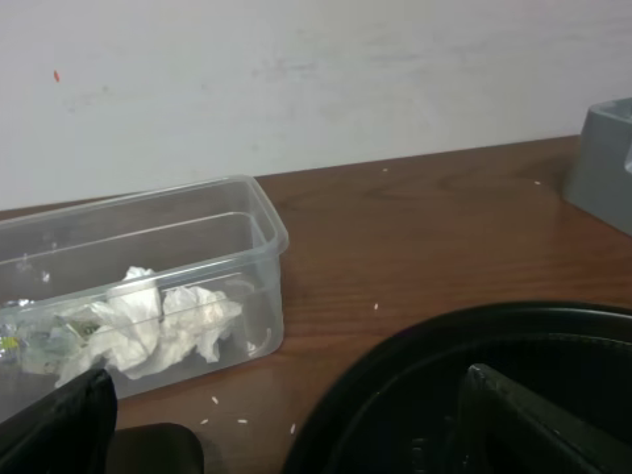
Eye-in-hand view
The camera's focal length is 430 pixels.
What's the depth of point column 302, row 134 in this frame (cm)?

57.5 cm

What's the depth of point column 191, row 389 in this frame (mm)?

300 mm

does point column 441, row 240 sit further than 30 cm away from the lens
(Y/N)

Y

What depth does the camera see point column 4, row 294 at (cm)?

33.8 cm

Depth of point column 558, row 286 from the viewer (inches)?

14.7 in

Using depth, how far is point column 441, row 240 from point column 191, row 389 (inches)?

11.0 in

